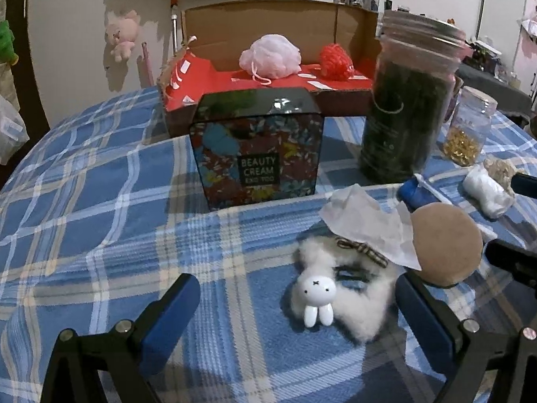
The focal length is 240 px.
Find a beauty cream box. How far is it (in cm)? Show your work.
Pixel: (258, 161)
Endpoints: (193, 154), (322, 134)
Span in the image = √((322 − 193)² + (154 − 134)²) = 131 px
Actual span ≈ 6.8 cm
Depth = focal length × actual span / span in the image = 240 × 6.8 / 131 = 12.5 cm
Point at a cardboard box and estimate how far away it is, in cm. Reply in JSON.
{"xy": [258, 23], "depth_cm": 33.7}
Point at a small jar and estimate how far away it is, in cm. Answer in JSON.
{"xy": [469, 130], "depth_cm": 18.8}
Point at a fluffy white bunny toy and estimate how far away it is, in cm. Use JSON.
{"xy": [317, 296], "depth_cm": 9.6}
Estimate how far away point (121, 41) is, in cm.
68.7
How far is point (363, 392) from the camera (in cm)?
7.9
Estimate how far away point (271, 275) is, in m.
0.120
